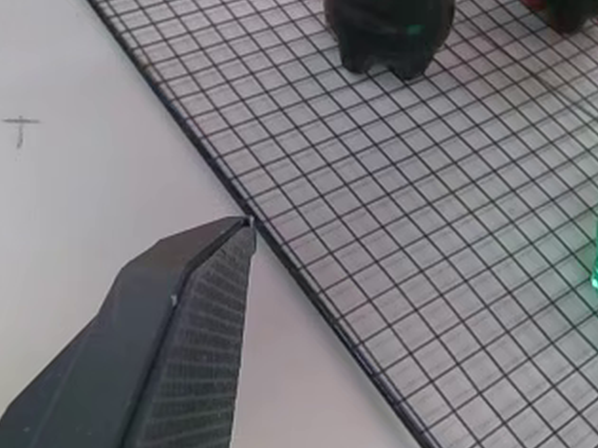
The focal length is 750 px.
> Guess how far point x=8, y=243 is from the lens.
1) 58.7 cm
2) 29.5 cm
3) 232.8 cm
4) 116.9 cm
2
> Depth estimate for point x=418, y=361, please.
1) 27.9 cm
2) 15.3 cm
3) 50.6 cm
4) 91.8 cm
1
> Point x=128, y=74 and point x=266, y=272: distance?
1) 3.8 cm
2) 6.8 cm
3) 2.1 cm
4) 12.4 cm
4
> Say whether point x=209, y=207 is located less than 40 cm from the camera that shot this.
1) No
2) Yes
2
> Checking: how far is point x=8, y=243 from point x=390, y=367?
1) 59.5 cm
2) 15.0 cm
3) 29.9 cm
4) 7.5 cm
2
